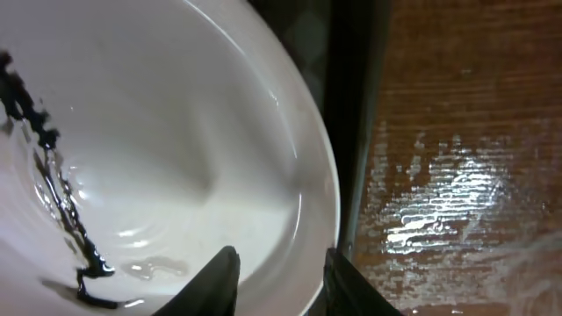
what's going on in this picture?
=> a shiny white dish with a dark pattern on it sits beside a glossy brown wooden surface, with two dark gripper tips at the bottom edge.
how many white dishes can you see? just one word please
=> one
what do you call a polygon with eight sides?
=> an octagon
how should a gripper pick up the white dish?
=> pinch it gently by the rim and keep it level so it doesn't tip.
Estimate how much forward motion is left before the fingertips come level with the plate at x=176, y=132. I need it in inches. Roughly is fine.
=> Around 1 inch forward.
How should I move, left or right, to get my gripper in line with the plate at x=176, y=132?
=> The plate at x=176, y=132? left.
